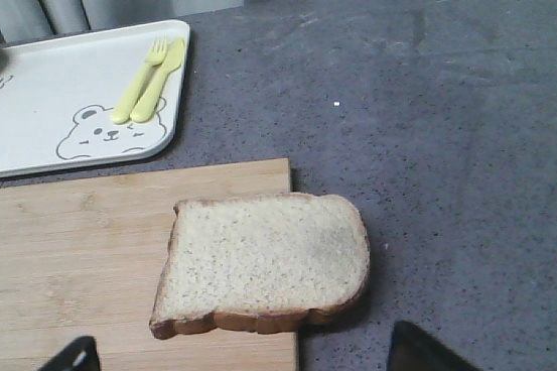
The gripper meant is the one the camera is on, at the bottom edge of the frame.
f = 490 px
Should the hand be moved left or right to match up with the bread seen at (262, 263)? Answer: Right.
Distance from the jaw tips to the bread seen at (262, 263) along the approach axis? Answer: 7.8in.
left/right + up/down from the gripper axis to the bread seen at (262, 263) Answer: Right: 0.4in, down: 2.5in.
